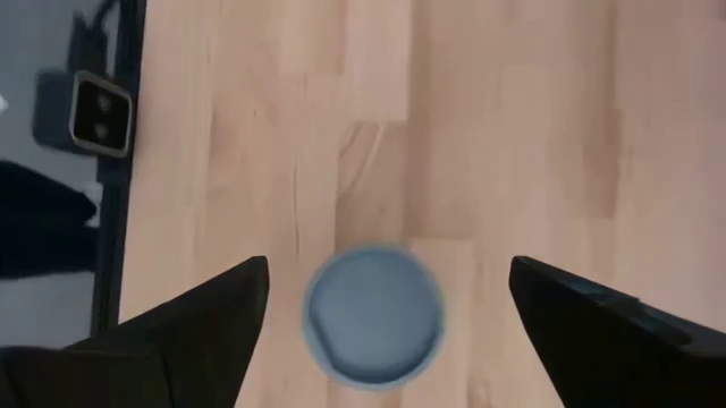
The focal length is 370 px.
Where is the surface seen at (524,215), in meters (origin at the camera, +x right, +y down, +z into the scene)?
(0.108, 0.006, 0.240)

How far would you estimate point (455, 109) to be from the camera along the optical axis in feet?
0.808

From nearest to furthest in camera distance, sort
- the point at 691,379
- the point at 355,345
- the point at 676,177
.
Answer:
the point at 691,379 < the point at 355,345 < the point at 676,177

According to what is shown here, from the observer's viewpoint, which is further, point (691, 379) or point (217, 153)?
point (217, 153)

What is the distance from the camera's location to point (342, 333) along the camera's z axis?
0.166 meters

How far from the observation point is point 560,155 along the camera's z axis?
24.2 cm

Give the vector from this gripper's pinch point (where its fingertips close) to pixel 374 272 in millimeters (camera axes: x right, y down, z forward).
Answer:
(-4, 11, 58)

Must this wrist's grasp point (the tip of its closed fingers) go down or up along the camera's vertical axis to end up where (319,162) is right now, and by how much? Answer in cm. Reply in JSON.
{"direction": "up", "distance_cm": 4.8}

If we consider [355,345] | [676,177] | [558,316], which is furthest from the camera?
[676,177]

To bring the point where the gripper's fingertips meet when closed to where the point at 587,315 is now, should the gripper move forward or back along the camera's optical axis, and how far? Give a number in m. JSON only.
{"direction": "back", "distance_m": 0.033}

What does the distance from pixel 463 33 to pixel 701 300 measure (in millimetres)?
232

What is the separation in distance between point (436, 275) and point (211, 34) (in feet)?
0.746

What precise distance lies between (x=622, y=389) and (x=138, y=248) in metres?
0.268

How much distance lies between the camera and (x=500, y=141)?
24.4cm

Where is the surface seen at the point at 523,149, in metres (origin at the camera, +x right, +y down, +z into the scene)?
(0.108, -0.038, 0.243)

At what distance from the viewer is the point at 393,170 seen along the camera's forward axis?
0.804 feet

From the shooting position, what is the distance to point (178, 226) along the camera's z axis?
248 millimetres

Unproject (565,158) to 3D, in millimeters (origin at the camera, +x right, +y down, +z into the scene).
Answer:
(136, -32, 241)

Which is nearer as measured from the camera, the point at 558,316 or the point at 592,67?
the point at 558,316

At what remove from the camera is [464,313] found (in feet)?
0.777

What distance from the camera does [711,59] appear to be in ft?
0.793

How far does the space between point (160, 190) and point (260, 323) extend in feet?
0.632

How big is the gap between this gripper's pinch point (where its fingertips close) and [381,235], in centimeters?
13.3

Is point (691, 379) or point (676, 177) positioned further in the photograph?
point (676, 177)

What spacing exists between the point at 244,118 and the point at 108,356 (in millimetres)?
225

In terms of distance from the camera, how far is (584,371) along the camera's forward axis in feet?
0.256

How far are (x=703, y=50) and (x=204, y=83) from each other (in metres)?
0.337
